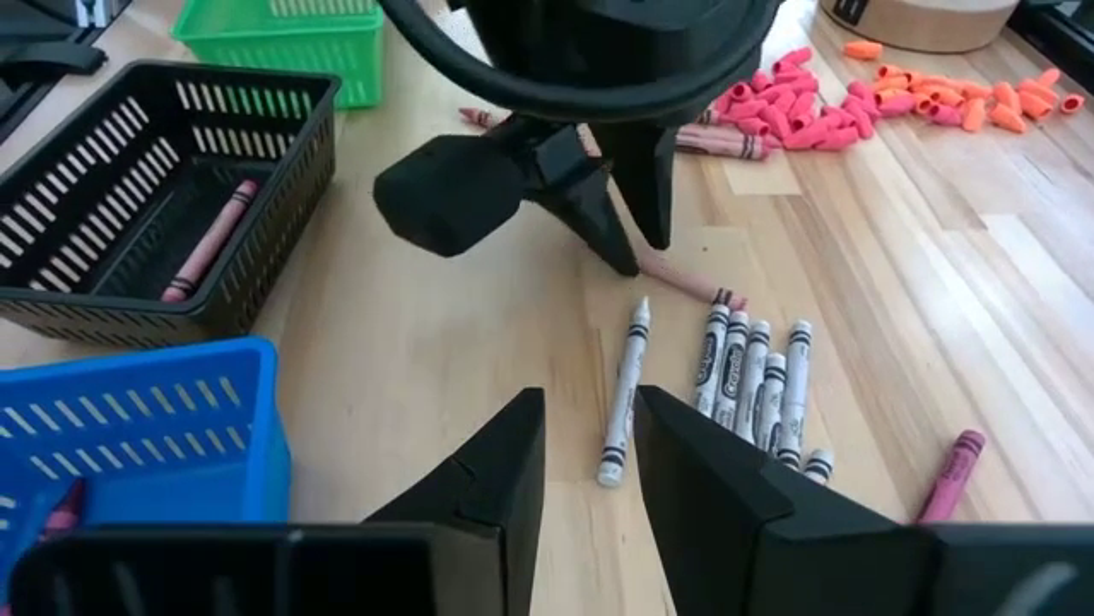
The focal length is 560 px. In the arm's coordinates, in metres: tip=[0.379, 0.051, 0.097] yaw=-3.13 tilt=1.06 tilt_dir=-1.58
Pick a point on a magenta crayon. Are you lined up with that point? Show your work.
Magenta crayon: pixel (947, 490)
Where the gripper would land if it went straight down: (565, 566)
Error right in the picture ≈ 0.143 m
Error up in the picture ≈ 0.025 m
Picture right, in the arm's axes = (cos(yaw), sin(yaw)) = (cos(-3.13), sin(-3.13)) = (-1.000, -0.012)
Picture up, in the arm's axes = (-sin(yaw), cos(yaw)) = (0.012, -1.000)
Move = error right * picture right + error up * picture up = 0.143 * (-1.000, -0.012) + 0.025 * (0.012, -1.000) = (-0.143, -0.027) m
Goal = tip + move = (0.379, 0.051) + (-0.143, -0.027) = (0.236, 0.024) m
Distance to move = sqrt((-0.143)^2 + (-0.027)^2) = 0.146 m
Lined up (within 0.02 m)? 0.146 >= 0.02, so no
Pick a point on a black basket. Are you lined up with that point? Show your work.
Black basket: pixel (115, 194)
Where the gripper would land if it went straight down: (565, 566)
Error right in the picture ≈ -0.217 m
Error up in the picture ≈ 0.162 m
Picture right, in the arm's axes = (cos(yaw), sin(yaw)) = (cos(-3.13), sin(-3.13)) = (-1.000, -0.012)
Picture up, in the arm's axes = (-sin(yaw), cos(yaw)) = (0.012, -1.000)
Move = error right * picture right + error up * picture up = -0.217 * (-1.000, -0.012) + 0.162 * (0.012, -1.000) = (0.219, -0.159) m
Goal = tip + move = (0.379, 0.051) + (0.219, -0.159) = (0.598, -0.108) m
Distance to move = sqrt(0.219^2 + (-0.159)^2) = 0.271 m
Lined up (within 0.02 m)? 0.271 >= 0.02, so no
